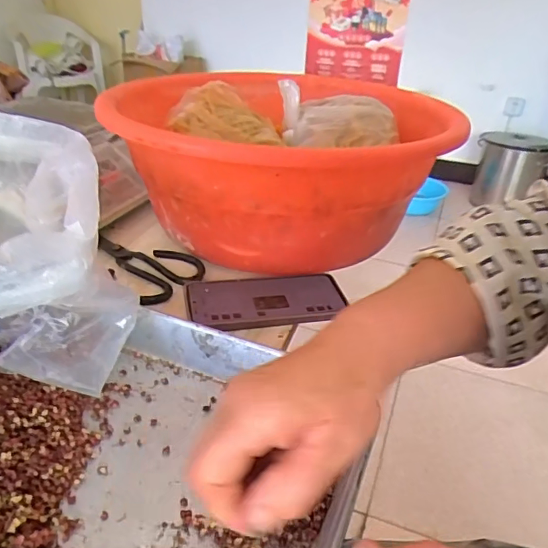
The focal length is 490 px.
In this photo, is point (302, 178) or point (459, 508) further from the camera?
point (459, 508)

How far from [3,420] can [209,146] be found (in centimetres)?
26.4

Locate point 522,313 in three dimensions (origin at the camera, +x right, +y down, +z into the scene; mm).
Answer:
(157, 25, 313)

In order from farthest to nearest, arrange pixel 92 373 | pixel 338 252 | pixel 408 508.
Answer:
pixel 408 508, pixel 338 252, pixel 92 373

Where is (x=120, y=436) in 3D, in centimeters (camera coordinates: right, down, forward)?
(-11.1, 11.8, 35.8)

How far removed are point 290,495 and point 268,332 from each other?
0.258 meters

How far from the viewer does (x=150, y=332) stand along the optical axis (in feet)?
1.418

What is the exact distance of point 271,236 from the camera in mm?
508

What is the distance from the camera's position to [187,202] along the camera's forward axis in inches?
20.58

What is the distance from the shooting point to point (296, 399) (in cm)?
22.7

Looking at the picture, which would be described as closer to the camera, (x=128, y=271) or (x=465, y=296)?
(x=465, y=296)

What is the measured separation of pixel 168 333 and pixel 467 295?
0.244m

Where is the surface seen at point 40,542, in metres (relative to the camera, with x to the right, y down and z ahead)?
(-0.133, 0.153, 0.282)

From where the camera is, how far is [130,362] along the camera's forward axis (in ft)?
1.408

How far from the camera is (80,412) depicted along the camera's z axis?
37.4 cm

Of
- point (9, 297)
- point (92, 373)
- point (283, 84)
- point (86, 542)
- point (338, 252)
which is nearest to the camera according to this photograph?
point (86, 542)

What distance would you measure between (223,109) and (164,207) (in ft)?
0.466

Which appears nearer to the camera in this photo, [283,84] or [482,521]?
[283,84]

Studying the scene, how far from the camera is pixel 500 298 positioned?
305 mm

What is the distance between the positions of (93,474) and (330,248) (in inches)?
12.81

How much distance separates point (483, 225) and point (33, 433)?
0.336 metres

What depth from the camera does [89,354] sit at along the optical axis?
1.312 ft

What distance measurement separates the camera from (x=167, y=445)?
1.154 feet
